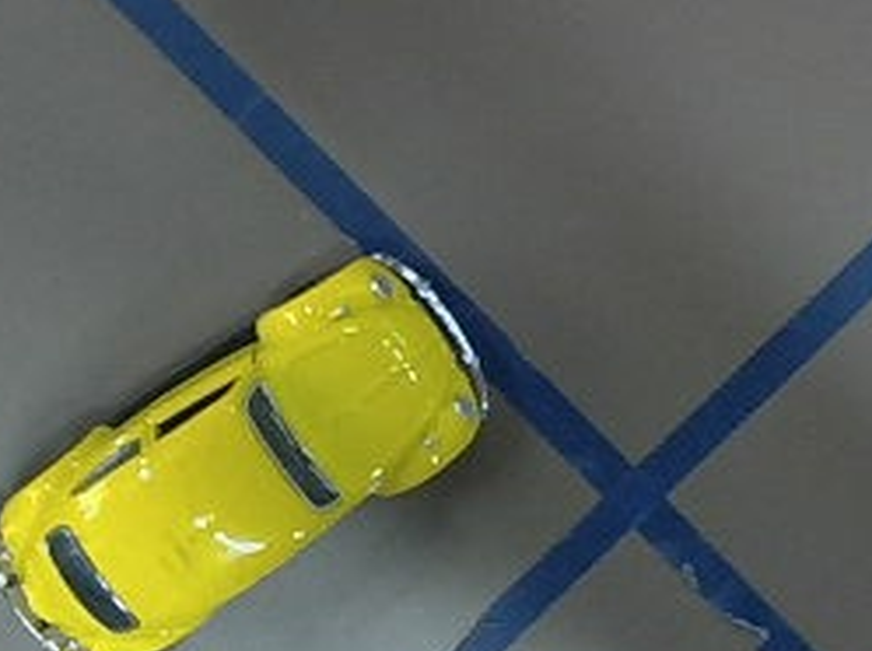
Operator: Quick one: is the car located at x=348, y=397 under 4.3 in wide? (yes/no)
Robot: Yes
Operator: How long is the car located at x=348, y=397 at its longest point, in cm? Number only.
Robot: 11.4
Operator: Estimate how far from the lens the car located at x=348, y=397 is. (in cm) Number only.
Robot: 33.1
